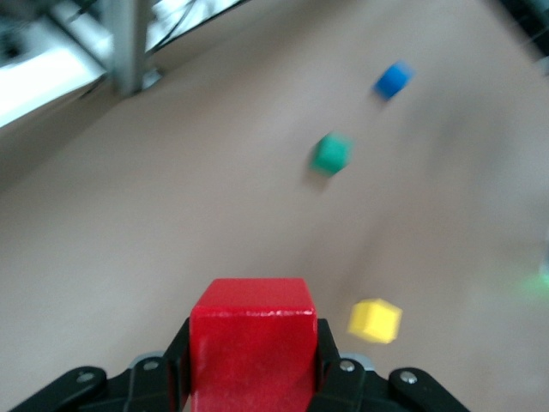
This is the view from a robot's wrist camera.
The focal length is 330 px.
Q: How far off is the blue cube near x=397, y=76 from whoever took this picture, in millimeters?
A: 718 mm
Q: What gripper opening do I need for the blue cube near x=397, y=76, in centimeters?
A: 5.3 cm
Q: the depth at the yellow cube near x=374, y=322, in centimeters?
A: 52.2 cm
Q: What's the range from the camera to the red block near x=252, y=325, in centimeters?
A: 12.7 cm
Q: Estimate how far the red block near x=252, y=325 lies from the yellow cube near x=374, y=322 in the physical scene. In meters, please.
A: 0.447 m
